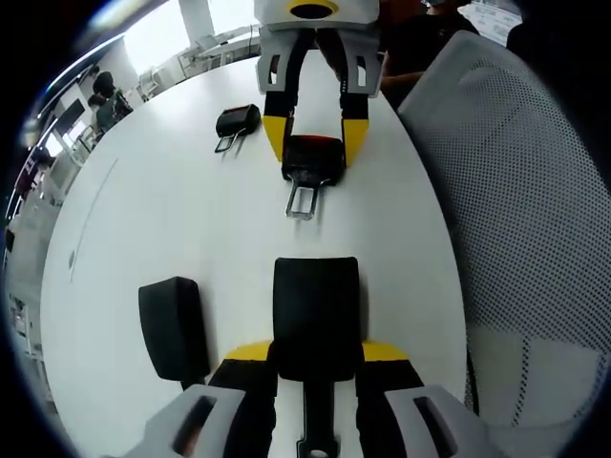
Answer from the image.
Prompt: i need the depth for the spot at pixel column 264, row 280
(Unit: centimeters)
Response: Close to 14.3 centimeters.

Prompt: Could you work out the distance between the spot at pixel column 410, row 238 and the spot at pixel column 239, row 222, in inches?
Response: My estimate is 5.6 inches.

